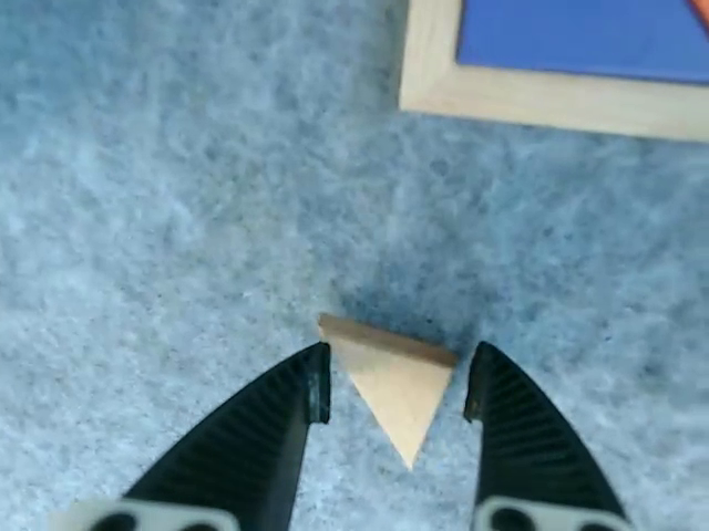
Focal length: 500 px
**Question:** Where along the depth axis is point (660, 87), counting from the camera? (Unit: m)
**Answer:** Approx. 0.090 m.

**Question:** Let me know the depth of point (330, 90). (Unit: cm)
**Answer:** Approx. 10.7 cm.

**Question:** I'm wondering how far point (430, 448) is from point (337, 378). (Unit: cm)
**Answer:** Approx. 3.3 cm.

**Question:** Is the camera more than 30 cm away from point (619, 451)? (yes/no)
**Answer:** No.

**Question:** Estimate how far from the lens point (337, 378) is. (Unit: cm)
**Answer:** Approx. 13.5 cm.

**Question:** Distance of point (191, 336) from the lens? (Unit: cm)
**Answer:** Approx. 13.7 cm.

